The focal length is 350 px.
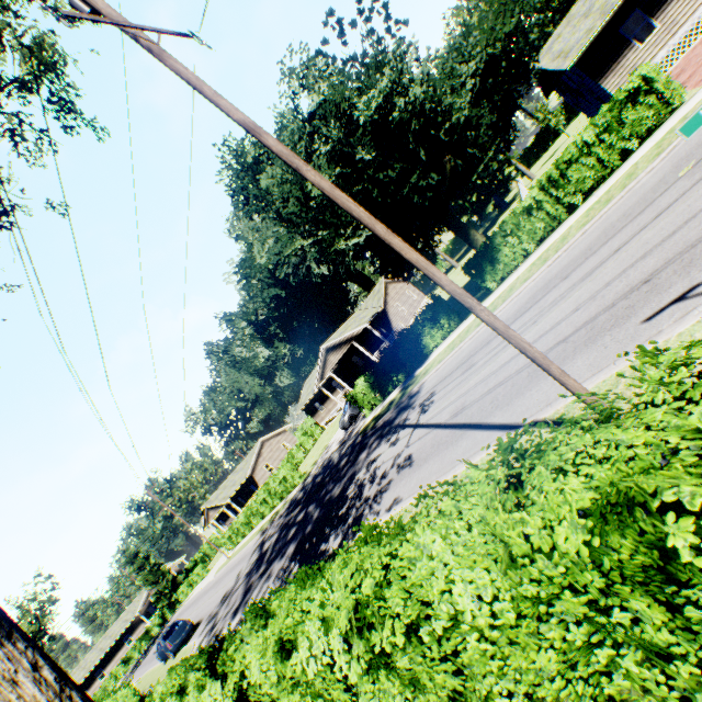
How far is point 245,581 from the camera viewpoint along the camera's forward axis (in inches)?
844

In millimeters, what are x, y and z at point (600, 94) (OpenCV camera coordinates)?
(15196, -15597, 21375)

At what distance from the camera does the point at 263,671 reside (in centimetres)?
525

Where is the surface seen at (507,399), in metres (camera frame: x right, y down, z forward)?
(3.84, 1.20, 8.62)

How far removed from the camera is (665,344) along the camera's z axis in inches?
206

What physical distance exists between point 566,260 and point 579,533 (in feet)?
41.1

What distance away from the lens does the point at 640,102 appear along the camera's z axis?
13.8m

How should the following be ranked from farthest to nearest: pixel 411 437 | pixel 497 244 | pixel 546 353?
1. pixel 497 244
2. pixel 411 437
3. pixel 546 353

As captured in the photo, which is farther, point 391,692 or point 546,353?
point 546,353

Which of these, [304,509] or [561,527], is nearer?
[561,527]

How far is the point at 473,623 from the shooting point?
2.71 metres

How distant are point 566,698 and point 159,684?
12359 mm

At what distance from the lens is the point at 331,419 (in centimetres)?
5216

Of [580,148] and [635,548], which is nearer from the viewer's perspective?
[635,548]

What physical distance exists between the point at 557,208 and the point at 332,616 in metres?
18.8

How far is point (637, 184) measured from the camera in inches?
442

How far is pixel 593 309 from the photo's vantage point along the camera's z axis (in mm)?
8023

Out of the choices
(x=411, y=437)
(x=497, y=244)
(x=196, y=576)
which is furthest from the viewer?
(x=196, y=576)

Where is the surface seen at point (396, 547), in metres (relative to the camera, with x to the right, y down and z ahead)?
(0.50, 2.17, 3.86)

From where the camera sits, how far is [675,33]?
18.3 meters

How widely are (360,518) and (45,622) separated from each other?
4686 cm

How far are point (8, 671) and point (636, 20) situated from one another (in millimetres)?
42123

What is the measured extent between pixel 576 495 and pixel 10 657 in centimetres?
615
